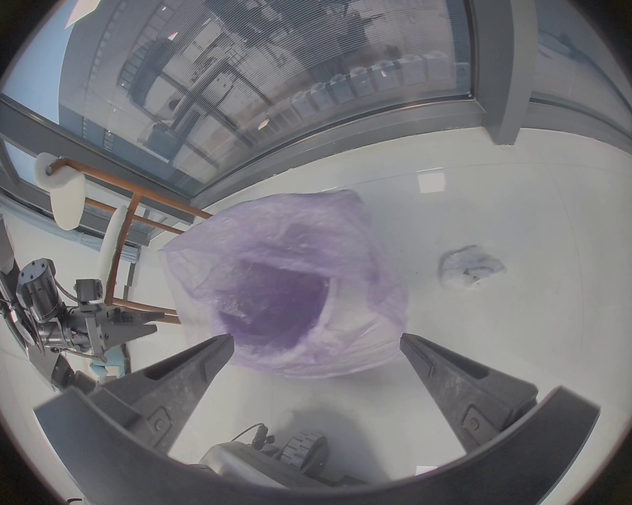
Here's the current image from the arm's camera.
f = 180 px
Depth reading at the spot at pixel (235, 140)?
A: 23 inches
B: 61 inches
C: 38 inches
A
Depth-wise, how much farther is the spot at pixel (263, 106) than the spot at pixel (448, 133)?
A: 4 inches
B: 8 inches
C: 6 inches
A
the depth at the spot at pixel (354, 183)?
A: 9 inches
B: 18 inches
C: 13 inches
D: 7 inches
B
Looking at this photo, what's the depth of the spot at pixel (445, 339)?
A: 4 inches
B: 11 inches
C: 6 inches
D: 2 inches
B
What's the as-the-crow-flies distance from the spot at pixel (448, 133) to the spot at pixel (370, 207)?
A: 21 inches
B: 8 inches
C: 13 inches
D: 33 inches
C
Which of the spot at pixel (370, 207) and the spot at pixel (276, 116) is at the front, depth-wise?
A: the spot at pixel (276, 116)
B: the spot at pixel (370, 207)
B
How much is the distance from the spot at pixel (235, 140) to the spot at pixel (445, 339)?
A: 14 inches
B: 22 inches
C: 57 inches
D: 35 inches
D
How far is the spot at pixel (354, 183) away from the spot at pixel (276, 116)?
A: 14 inches
B: 23 inches
A
